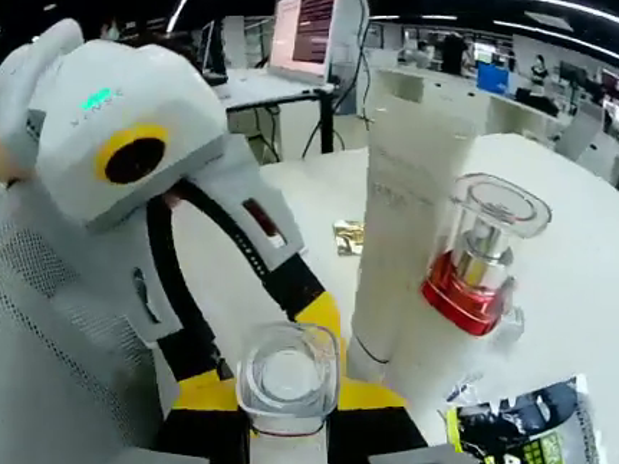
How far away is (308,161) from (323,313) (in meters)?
0.456

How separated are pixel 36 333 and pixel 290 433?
23.0 cm

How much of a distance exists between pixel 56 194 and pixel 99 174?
0.056 feet

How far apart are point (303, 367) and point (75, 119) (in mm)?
98

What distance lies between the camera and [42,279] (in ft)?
0.592

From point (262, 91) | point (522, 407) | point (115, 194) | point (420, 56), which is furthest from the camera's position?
point (420, 56)

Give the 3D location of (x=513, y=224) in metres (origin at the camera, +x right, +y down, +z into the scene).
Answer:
(0.068, -0.003, 0.084)

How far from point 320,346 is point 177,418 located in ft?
0.158

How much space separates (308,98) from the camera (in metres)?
0.539

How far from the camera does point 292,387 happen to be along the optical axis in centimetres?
7.7

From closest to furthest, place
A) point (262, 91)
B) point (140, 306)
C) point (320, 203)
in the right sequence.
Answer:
1. point (140, 306)
2. point (320, 203)
3. point (262, 91)

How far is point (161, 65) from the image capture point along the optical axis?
0.071 metres

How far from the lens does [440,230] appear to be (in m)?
0.121

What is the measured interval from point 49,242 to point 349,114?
388.0 cm

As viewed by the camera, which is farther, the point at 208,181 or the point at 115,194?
the point at 208,181

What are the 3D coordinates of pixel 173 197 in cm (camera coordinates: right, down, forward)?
(-6.7, -1.8, 13.9)

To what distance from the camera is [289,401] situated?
0.074 meters

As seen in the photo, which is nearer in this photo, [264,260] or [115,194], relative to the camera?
[115,194]

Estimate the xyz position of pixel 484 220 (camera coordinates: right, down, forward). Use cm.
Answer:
(6.2, -0.5, 9.4)

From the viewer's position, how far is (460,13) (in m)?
3.732

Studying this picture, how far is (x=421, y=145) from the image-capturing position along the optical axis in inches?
4.61

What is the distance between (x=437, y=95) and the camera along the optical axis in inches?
95.70

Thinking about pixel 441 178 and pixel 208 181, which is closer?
pixel 441 178
